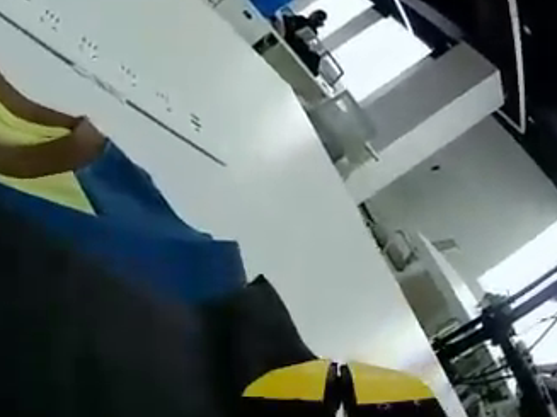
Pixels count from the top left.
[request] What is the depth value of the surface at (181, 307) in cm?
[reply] Around 17.5cm.
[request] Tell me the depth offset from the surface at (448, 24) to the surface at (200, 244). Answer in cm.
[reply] I'd say -377.2cm.
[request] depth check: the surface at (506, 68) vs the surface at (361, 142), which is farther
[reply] The surface at (506, 68), I'd say.
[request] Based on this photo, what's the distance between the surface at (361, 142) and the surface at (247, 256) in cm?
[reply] approx 256.9cm
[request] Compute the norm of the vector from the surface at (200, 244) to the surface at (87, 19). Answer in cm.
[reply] About 22.9cm.
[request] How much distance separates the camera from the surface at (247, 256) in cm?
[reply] About 27.3cm.
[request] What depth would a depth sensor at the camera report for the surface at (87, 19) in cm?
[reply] Depth: 25.6cm.
